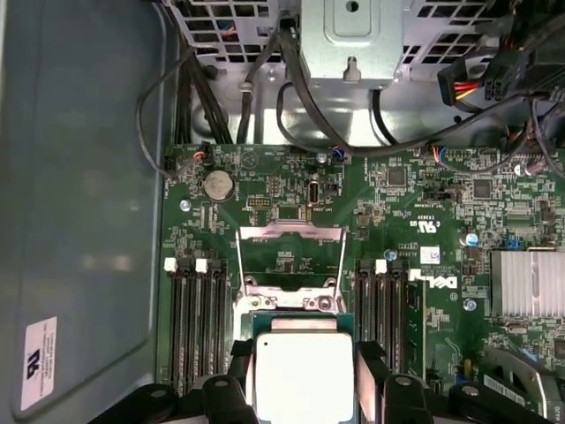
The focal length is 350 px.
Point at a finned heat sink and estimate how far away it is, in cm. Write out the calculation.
Location: (529, 283)
Edge pixels: (528, 252), (528, 315)
Size in pixels = 315 − 252 = 63 px
Real size ≈ 4.1 cm
Depth = focal length × real size / size in pixels = 350 × 4.1 / 63 = 22.8 cm
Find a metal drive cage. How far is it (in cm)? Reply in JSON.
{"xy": [353, 36], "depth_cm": 16.4}
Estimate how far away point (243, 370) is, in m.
0.123
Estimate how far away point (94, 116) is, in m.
0.159
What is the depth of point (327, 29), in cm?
16.5
